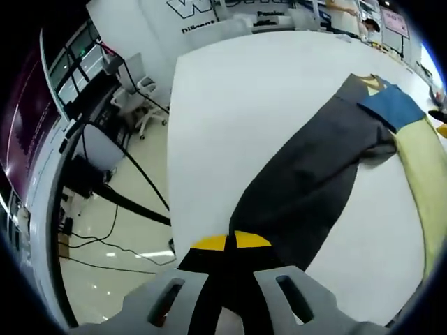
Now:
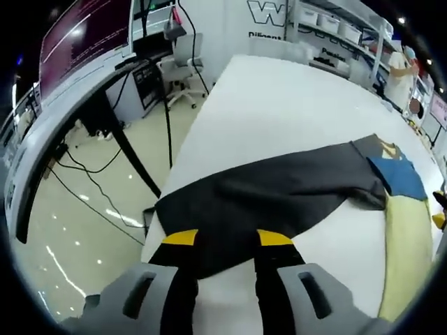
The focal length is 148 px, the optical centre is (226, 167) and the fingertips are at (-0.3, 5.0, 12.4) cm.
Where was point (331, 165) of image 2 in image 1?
[330, 133]
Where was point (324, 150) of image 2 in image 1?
[316, 119]
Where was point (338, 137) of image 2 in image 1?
[319, 97]
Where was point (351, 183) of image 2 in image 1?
[357, 142]
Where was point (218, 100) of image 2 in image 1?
[183, 114]
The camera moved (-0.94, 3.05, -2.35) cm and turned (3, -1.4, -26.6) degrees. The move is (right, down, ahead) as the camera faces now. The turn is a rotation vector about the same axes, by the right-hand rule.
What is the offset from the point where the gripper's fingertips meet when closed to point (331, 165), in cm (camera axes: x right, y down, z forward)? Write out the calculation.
Same point in image 1: (330, 133)
Lens distortion: too large to triangulate
Estimated depth ~ 16.9 cm
Right of the camera ~ 14.6 cm
Down from the camera ~ -0.2 cm
From the fingertips = (right, down, depth) - fingertips = (14.6, -0.2, 16.9) - (-0.3, 5.0, 12.4) = (14.9, -5.2, 4.5) cm
Between the fingers? no
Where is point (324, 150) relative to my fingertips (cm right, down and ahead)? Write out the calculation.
Same point in image 1: (316, 119)
Lens distortion: too large to triangulate
Estimated depth ~ 18.8 cm
Right of the camera ~ 14.8 cm
Down from the camera ~ -2.6 cm
From the fingertips = (right, down, depth) - fingertips = (14.8, -2.6, 18.8) - (-0.3, 5.0, 12.4) = (15.1, -7.6, 6.4) cm
Between the fingers? no
